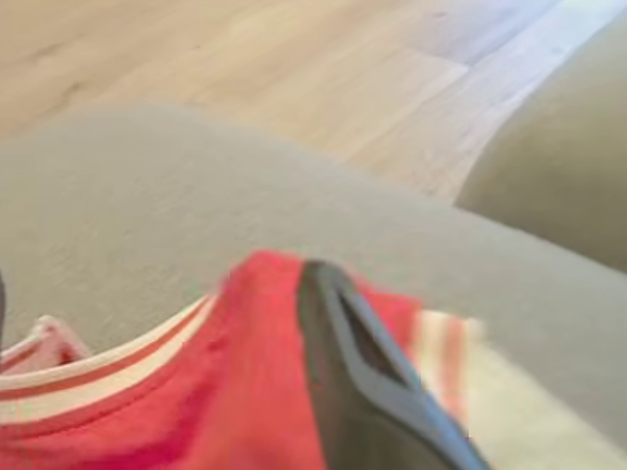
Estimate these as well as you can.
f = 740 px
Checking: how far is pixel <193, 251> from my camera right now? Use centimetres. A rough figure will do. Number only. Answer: 38
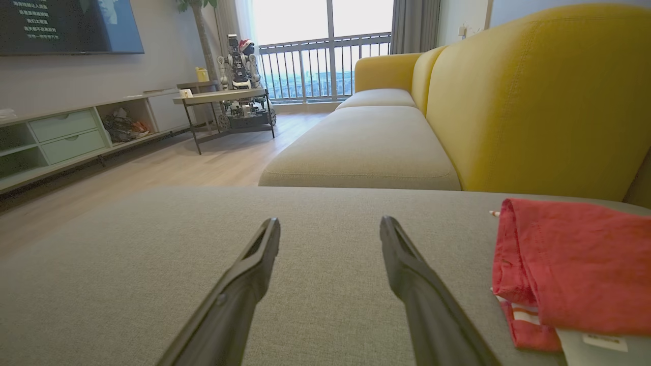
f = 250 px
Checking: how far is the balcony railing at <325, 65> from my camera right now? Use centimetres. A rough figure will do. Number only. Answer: 373
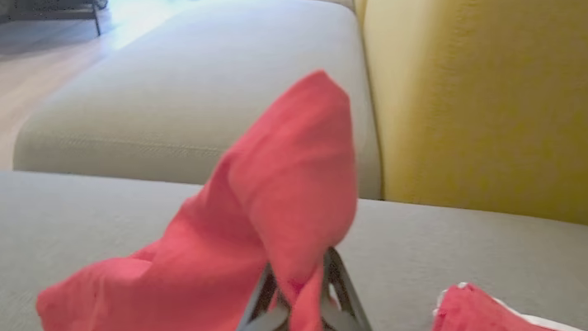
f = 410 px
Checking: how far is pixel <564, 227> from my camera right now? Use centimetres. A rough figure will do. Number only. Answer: 44
